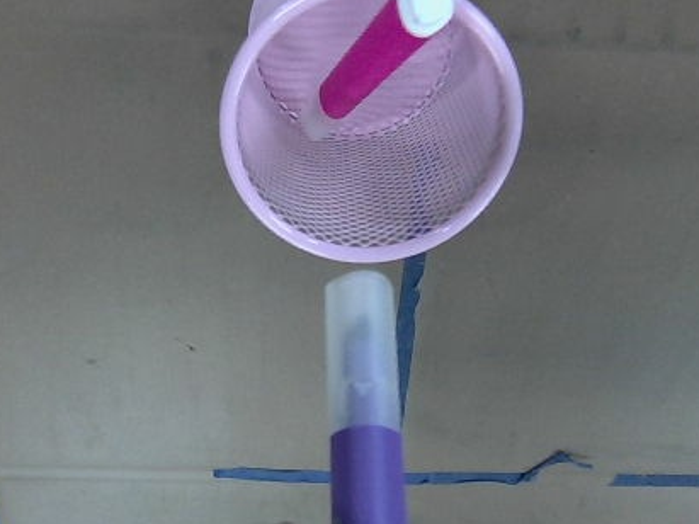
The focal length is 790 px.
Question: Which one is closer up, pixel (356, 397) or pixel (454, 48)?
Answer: pixel (356, 397)

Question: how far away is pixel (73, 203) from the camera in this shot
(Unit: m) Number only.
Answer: 0.352

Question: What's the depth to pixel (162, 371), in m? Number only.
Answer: 0.407

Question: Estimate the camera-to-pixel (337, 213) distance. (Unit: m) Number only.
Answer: 0.279

